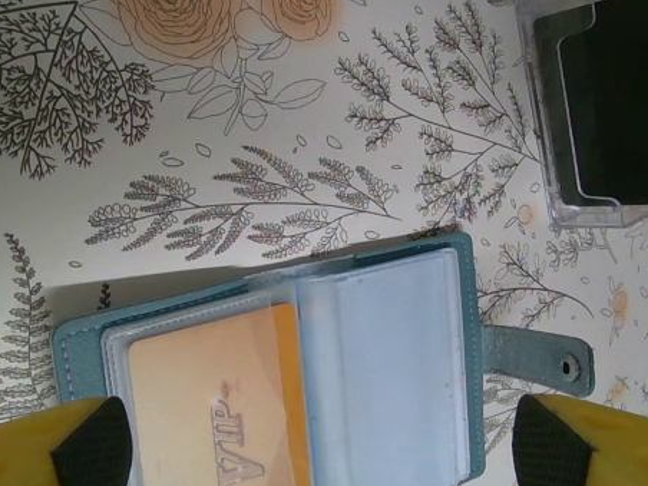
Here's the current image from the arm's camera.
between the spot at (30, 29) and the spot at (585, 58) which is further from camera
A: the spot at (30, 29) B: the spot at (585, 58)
B
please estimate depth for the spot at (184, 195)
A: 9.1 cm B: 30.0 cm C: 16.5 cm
C
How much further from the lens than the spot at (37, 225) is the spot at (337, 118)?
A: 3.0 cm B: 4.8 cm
B
